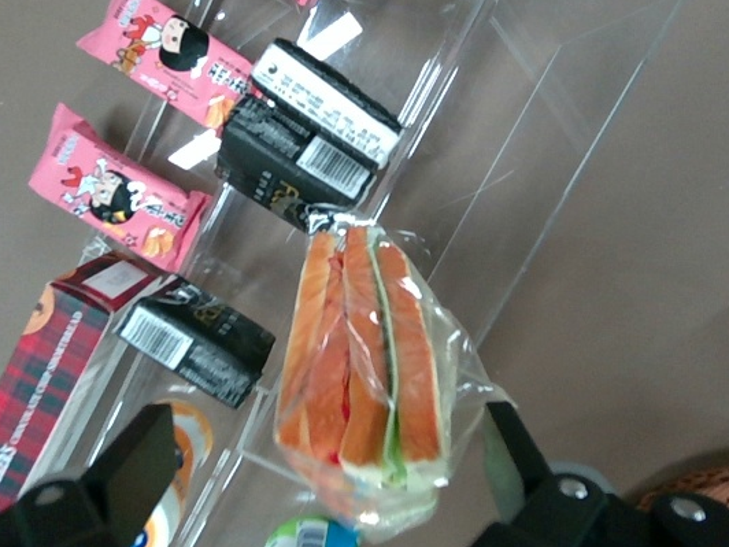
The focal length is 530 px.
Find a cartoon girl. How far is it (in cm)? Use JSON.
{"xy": [182, 43], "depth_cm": 31.3}
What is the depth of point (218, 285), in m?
0.406
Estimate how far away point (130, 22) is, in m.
0.311
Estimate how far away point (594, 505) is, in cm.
9.0
